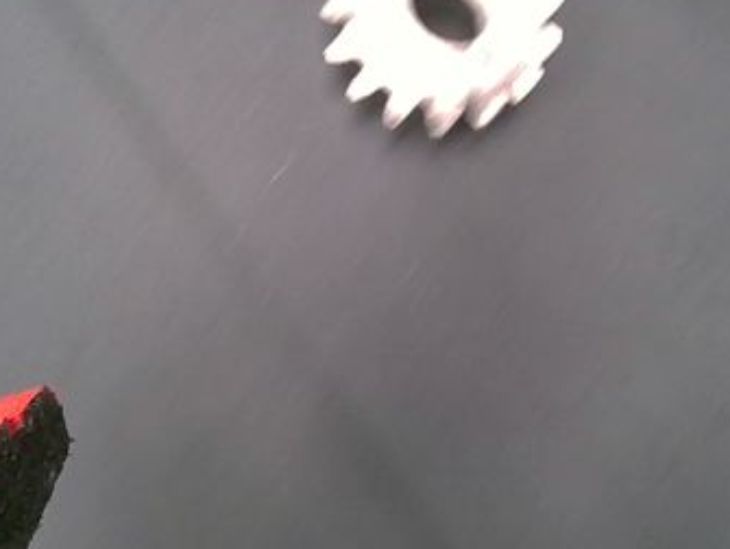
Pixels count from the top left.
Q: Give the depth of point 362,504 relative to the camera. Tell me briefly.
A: The distance between the lens and point 362,504 is 16.4 cm.
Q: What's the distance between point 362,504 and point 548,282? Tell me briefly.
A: Measured in 3D, the distance from point 362,504 to point 548,282 is 5.6 cm.
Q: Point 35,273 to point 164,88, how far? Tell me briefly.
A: Going straight from point 35,273 to point 164,88 covers 4.3 cm.
